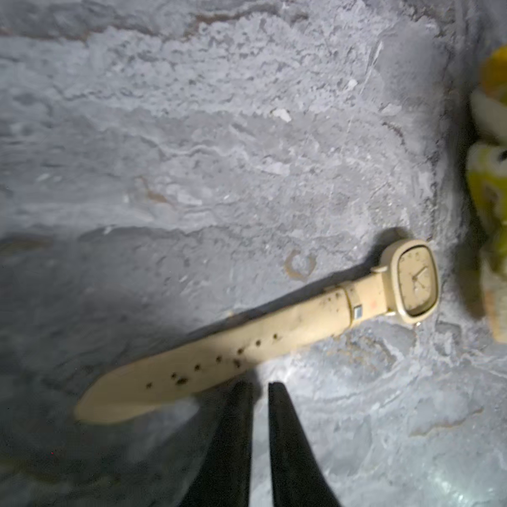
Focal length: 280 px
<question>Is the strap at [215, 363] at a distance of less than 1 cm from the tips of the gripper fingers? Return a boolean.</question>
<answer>False</answer>
